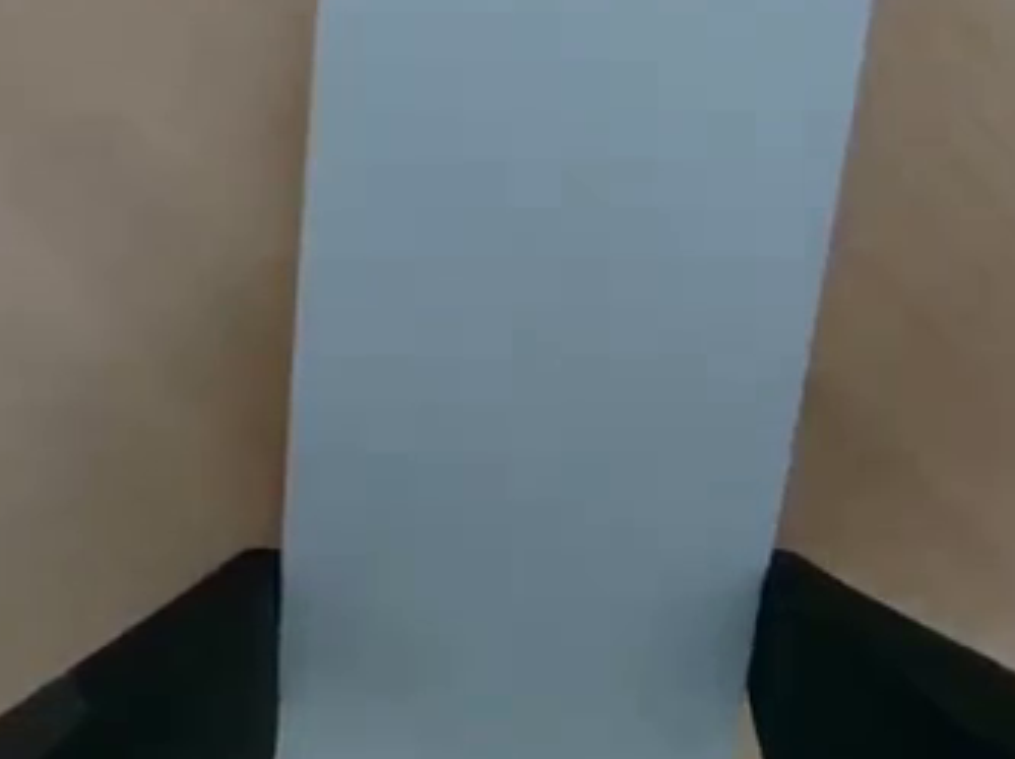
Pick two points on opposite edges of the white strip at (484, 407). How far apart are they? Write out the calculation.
True size: about 4.7 cm
Edges: (296, 394), (789, 429)
Size in the image = sqrt((789 - 296)^2 + (429 - 394)^2) = 494 px
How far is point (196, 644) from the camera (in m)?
0.079
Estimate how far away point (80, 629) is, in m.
0.116
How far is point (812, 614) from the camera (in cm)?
8.7
